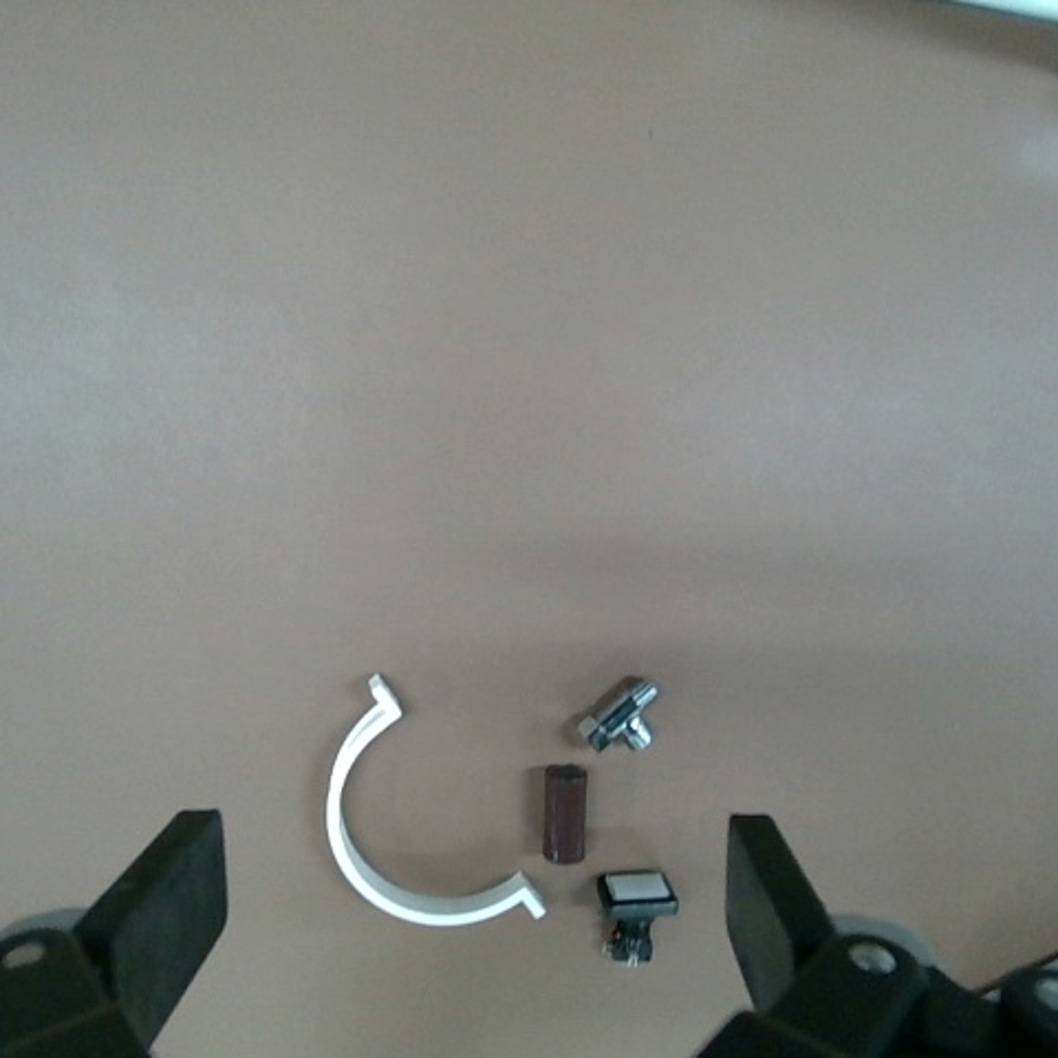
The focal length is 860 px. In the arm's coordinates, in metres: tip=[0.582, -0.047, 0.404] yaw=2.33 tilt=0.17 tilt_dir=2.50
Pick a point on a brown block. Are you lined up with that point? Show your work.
Brown block: at (565, 812)
Where the gripper would land: (411, 598)
Gap right in the image: about 0.098 m
Gap up in the image: about -0.147 m
Image right, in the arm's axes = (cos(yaw), sin(yaw)) = (cos(2.33), sin(2.33)) = (-0.688, 0.725)
Image up, in the arm's axes = (-sin(yaw), cos(yaw)) = (-0.725, -0.688)
Move = gap right * image right + gap up * image up = 0.098 * (-0.688, 0.725) + (-0.147) * (-0.725, -0.688) = (0.039, 0.172) m
Goal = tip + move = (0.582, -0.047) + (0.039, 0.172) = (0.621, 0.125) m
Distance to move = sqrt(0.039^2 + 0.172^2) = 0.176 m
Lined up (within 0.02 m)? 0.176 >= 0.02, so no
